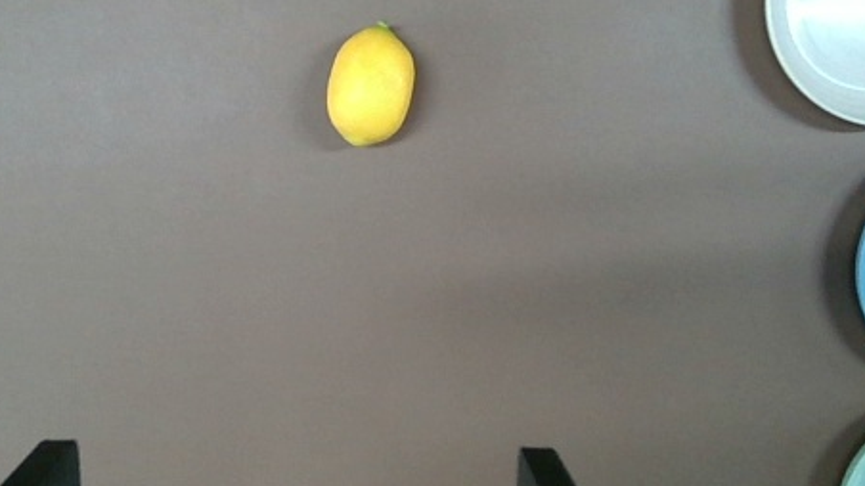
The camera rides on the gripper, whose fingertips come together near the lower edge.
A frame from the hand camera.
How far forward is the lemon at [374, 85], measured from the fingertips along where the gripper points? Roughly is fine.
37 centimetres
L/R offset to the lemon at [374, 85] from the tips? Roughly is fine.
3 centimetres right
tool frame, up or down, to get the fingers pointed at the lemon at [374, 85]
up
